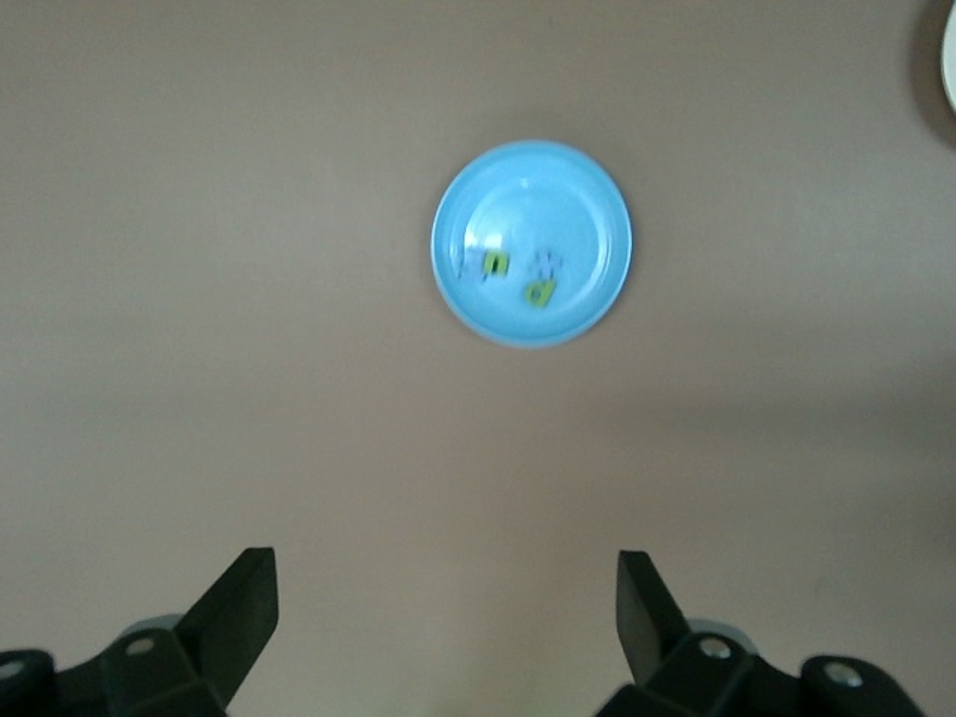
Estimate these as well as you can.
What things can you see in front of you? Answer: I see a blue plate, small green and blue letter-like pieces, part of a white object, and my gripper fingers.
how wide the blue plate seen at 583,185 is in mm? Digits only. Answer: 201
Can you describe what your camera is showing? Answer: A blue plate holding a few small letter-shaped pieces sits on a plain beige surface, with my two dark gripper fingers at the bottom and the edge of a white object at the upper right.
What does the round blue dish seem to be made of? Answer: Probably plastic
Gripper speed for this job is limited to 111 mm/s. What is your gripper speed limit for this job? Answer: 111 mm/s
